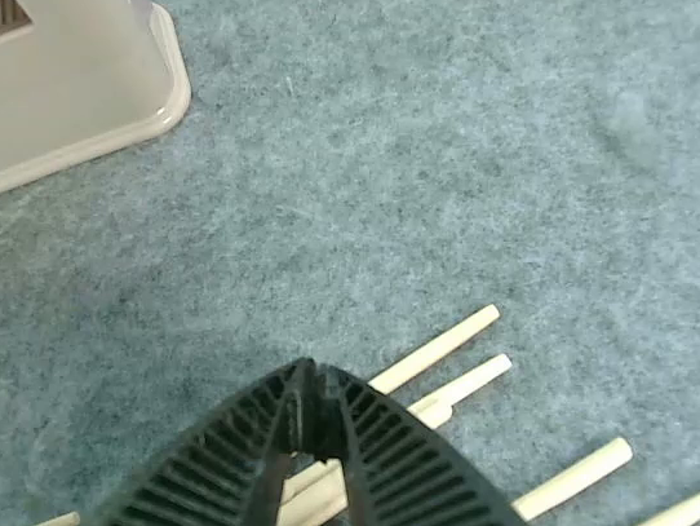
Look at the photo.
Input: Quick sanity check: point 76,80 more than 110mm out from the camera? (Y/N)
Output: Y.
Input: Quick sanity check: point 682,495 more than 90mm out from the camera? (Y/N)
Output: Y.
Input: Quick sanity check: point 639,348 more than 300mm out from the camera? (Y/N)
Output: N.
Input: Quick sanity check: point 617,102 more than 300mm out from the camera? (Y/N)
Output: N.
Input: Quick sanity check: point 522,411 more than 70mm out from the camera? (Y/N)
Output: Y.
